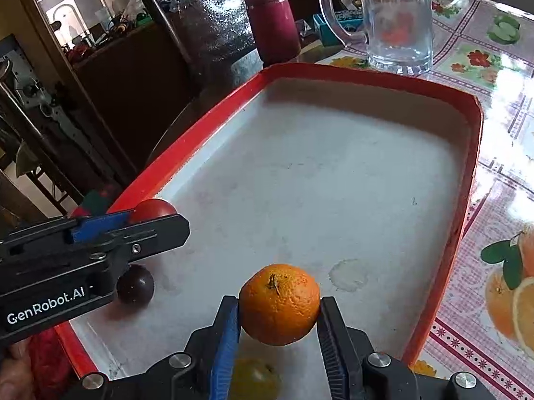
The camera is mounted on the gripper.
To end up at the red tomato located at (152,208), should the green fruit located at (257,384) be nudged left or right?
left
Taking the red tomato located at (152,208) as the fixed target, in which direction, right or left, must the tray located at (339,173) travel within the frame?
left
Looking through the camera, how would the red tomato located at (152,208) have to move, left/right, up/down and forward/back, to end up at the orange located at (281,297)? In centimeters, please.
right: 7.5 centimeters / down: 3.7 centimeters / back: 5.7 centimeters
Would the orange located at (281,297) turn out too wide for fingers spreading to 2 centimeters?
yes
In the wrist camera image, which vertical direction is the green fruit located at (257,384) from the orange located at (281,297)? Reply with down or up.
down
Seen from the camera, does the red tomato located at (152,208) appear closer or farther than the green fruit located at (257,384)?
farther
When the tray located at (339,173) is moved to the green fruit located at (257,384), is the motion up or down in the image?
down
The tray located at (339,173) is the target. Does the green fruit located at (257,384) need to go farther from the camera or closer to it to reach it? Answer with one word.
farther
